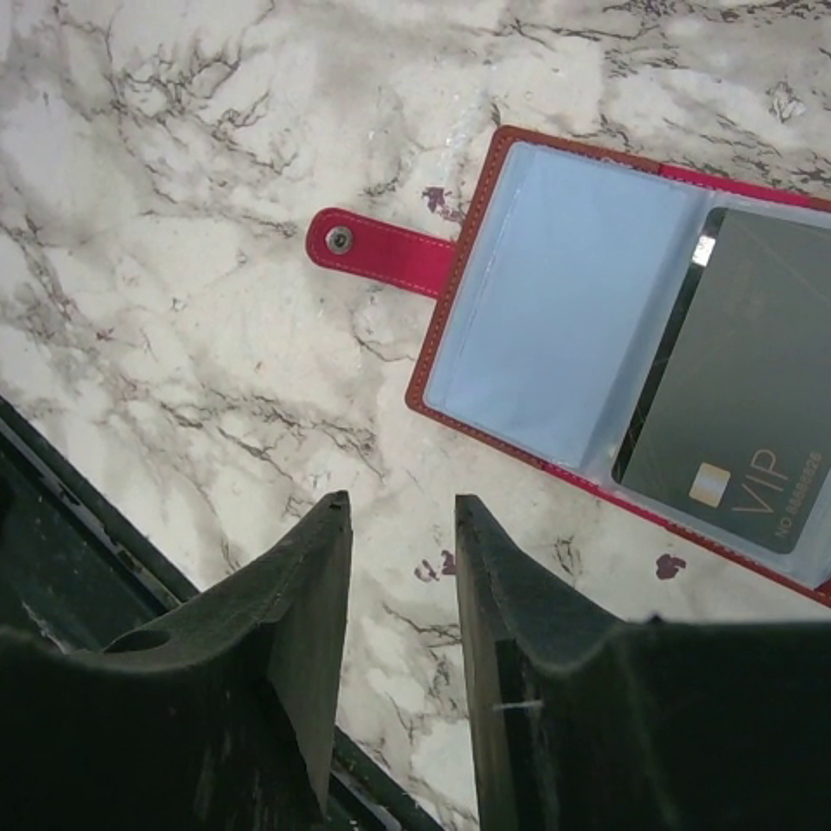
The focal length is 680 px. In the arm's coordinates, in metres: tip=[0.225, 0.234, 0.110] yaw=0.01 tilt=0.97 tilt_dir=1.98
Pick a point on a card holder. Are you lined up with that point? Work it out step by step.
Card holder: at (582, 241)
Where the gripper would land, going straight down: (549, 475)
Offset right in the picture ≈ 0.016 m
Offset up in the picture ≈ 0.075 m
Picture right, in the arm's axes = (cos(yaw), sin(yaw)) = (cos(0.01), sin(0.01)) = (1.000, 0.010)
Picture up, in the arm's axes = (-sin(yaw), cos(yaw)) = (-0.010, 1.000)
Move = offset right · picture right + offset up · picture up = 0.016 · (1.000, 0.010) + 0.075 · (-0.010, 1.000) = (0.015, 0.075) m
Target = tip + move = (0.225, 0.234) + (0.015, 0.075) = (0.240, 0.309) m
Distance to move = √(0.015² + 0.075²) = 0.076 m
Lined up (within 0.02 m)? 0.076 ≥ 0.02, so no
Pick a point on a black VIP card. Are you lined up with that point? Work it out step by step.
Black VIP card: at (790, 307)
Where the gripper would land, going straight down: (549, 475)
Offset right in the picture ≈ 0.073 m
Offset up in the picture ≈ 0.048 m
Picture right, in the arm's axes = (cos(yaw), sin(yaw)) = (cos(0.01), sin(0.01)) = (1.000, 0.010)
Picture up, in the arm's axes = (-sin(yaw), cos(yaw)) = (-0.010, 1.000)
Move = offset right · picture right + offset up · picture up = 0.073 · (1.000, 0.010) + 0.048 · (-0.010, 1.000) = (0.073, 0.049) m
Target = tip + move = (0.225, 0.234) + (0.073, 0.049) = (0.298, 0.283) m
Distance to move = √(0.073² + 0.049²) = 0.088 m
Lined up (within 0.02 m)? 0.088 ≥ 0.02, so no
